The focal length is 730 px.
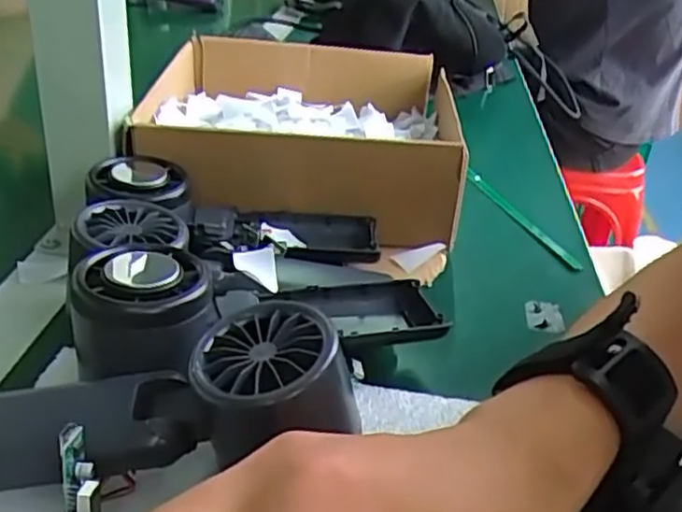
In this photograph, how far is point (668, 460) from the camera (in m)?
0.254

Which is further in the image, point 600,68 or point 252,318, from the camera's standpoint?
point 600,68

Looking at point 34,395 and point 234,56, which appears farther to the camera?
point 234,56

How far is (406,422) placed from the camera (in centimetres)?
31.3

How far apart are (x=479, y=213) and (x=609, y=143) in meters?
0.935

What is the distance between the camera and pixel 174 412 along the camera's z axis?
0.263 m

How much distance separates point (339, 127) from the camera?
495 millimetres

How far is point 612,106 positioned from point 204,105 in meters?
0.965

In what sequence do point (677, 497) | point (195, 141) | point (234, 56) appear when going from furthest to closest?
point (234, 56) → point (195, 141) → point (677, 497)

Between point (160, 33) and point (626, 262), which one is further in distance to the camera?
point (626, 262)

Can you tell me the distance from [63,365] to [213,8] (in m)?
0.844

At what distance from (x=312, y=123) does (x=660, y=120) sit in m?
1.109

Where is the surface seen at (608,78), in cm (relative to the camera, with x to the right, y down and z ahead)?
(49.3, -32.7, 133.5)

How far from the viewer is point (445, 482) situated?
0.625 feet

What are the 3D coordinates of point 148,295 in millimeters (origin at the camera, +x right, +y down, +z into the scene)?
(-75, 15, 283)

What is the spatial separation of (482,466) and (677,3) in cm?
125.3

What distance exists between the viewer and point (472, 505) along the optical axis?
0.189m

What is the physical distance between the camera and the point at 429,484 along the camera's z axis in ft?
0.617

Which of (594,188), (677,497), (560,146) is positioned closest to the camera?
(677,497)

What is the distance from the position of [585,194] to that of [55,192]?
118.5 cm

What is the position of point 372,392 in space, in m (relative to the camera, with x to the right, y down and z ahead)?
(0.014, 0.061, 0.321)

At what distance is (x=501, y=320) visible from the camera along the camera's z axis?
400mm

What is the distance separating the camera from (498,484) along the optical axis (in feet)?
0.668
